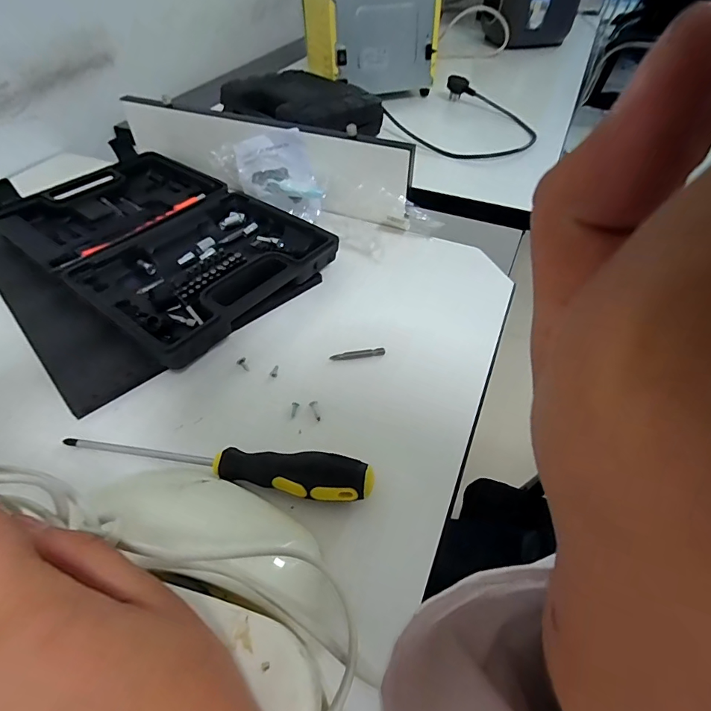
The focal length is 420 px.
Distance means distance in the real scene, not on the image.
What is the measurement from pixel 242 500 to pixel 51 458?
15.3 cm

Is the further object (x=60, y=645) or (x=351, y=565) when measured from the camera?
(x=351, y=565)

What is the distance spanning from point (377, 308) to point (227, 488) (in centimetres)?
22.0

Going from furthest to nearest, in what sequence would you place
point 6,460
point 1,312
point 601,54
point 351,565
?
point 601,54
point 1,312
point 6,460
point 351,565

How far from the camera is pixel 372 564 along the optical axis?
0.882 feet

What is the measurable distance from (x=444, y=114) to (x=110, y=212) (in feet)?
1.953

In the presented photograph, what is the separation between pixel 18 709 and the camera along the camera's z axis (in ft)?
0.362

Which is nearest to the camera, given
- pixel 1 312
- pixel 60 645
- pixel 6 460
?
pixel 60 645

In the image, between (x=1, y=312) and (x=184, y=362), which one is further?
(x=1, y=312)

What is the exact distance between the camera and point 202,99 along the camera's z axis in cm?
85.5

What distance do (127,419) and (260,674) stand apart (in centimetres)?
22.6

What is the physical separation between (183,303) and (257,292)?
64mm

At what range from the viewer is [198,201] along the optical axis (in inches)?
19.10

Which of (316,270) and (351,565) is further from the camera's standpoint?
(316,270)

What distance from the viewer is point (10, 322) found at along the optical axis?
38.7 centimetres

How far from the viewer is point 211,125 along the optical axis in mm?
520

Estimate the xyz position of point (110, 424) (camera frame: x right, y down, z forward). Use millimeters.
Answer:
(-186, 53, 321)

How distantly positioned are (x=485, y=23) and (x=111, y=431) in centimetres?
124.2

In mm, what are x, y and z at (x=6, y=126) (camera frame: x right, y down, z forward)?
(-473, -310, 574)

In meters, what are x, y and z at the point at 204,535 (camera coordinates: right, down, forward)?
(-0.081, 0.096, 0.226)

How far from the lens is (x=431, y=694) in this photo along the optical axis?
14.4 centimetres

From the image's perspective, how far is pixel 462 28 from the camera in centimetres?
110.1

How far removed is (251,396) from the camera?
340mm
